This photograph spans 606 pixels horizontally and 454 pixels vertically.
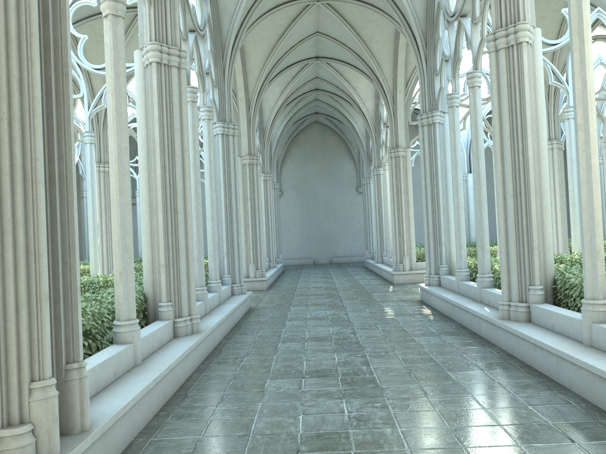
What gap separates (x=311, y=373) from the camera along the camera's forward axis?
5.89m

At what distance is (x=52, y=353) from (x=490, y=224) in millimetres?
27794

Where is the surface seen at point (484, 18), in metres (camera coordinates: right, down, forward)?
(2.78, -3.19, 8.01)

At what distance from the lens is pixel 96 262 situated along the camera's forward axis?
37.8 ft

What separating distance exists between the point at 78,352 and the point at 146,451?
1036 millimetres

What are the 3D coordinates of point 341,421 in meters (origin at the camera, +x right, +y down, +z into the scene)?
(0.32, 1.61, 4.34)

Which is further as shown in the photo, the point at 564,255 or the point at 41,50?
the point at 564,255

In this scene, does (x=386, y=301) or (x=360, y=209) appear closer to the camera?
(x=386, y=301)

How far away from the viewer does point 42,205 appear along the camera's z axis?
3.02 m

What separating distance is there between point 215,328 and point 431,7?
7884mm

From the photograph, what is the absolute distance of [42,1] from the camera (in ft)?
11.0

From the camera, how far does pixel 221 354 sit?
7.11 metres

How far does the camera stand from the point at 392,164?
52.4 feet

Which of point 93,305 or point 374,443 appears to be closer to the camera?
point 374,443

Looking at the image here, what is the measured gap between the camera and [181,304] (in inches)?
264

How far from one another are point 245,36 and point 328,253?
1776cm

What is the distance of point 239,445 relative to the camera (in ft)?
12.9

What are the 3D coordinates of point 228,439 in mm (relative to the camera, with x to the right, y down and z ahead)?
(-580, 1648, 4066)

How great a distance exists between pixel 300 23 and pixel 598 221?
38.4 ft

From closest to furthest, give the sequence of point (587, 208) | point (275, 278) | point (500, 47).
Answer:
point (587, 208) < point (500, 47) < point (275, 278)

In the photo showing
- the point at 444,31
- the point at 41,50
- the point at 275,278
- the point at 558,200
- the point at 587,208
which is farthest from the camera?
the point at 275,278

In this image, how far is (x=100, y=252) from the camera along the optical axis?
15892 millimetres

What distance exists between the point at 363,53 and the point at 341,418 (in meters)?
13.2
